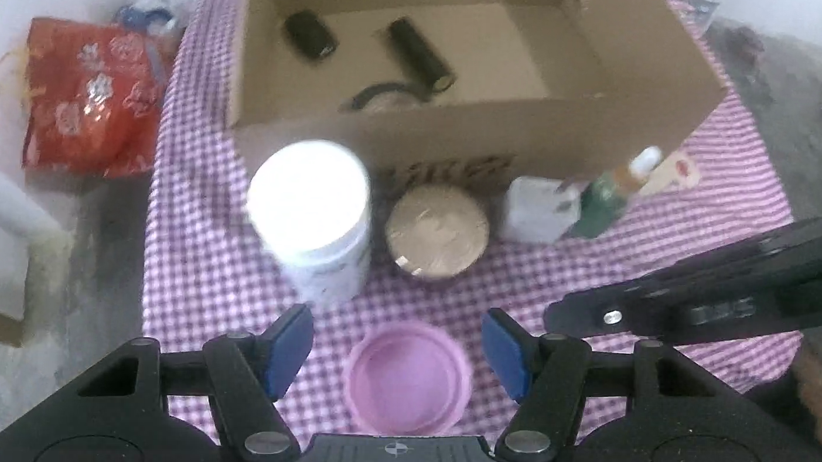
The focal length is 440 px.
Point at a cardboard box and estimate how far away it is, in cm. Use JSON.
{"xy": [577, 68], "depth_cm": 36.1}
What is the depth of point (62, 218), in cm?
70.5
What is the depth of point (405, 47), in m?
0.330
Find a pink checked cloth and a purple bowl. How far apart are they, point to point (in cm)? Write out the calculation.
Pink checked cloth: at (209, 282), depth ≈ 26.2 cm
Purple bowl: at (408, 375), depth ≈ 24.6 cm
Offset in the image plane ≈ 13.7 cm
Depth offset = 26.2 − 24.6 = 1.6 cm
Distance = √(offset in the image plane² + depth offset²) = √(13.7² + 1.6²) = 13.8 cm
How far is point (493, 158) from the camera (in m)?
0.248
